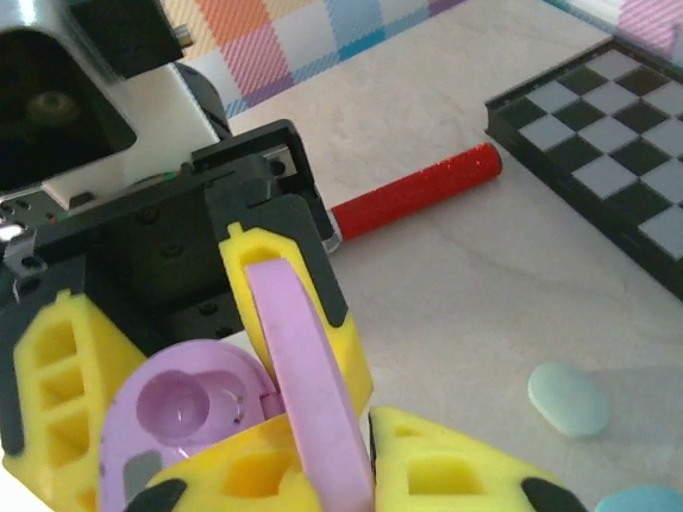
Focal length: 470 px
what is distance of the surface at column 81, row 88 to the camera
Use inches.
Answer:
3.7 in
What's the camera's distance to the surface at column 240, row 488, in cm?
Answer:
7.2 cm
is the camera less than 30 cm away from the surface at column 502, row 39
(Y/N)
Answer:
N
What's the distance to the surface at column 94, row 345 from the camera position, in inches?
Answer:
4.4 in
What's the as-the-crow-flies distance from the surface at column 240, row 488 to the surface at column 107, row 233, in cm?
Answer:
9.1 cm
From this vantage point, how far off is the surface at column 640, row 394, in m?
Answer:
0.354 m
